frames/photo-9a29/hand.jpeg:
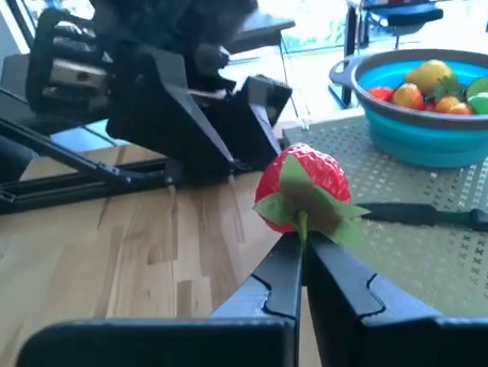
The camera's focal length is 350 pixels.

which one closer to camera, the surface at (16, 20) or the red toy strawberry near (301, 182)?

The red toy strawberry near (301, 182)

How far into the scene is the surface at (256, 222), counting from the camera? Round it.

About 54 centimeters

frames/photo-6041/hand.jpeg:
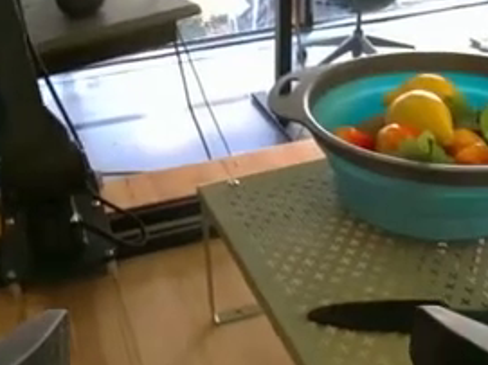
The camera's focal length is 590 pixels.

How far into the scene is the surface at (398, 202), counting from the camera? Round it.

About 39 centimeters

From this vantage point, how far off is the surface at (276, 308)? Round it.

About 36 centimeters

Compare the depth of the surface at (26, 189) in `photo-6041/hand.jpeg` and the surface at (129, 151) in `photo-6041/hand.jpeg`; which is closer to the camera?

The surface at (26, 189) in `photo-6041/hand.jpeg`

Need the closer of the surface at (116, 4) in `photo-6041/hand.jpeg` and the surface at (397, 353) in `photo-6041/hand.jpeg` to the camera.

The surface at (397, 353) in `photo-6041/hand.jpeg`

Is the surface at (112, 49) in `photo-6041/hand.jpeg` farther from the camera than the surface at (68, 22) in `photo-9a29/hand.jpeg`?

Yes

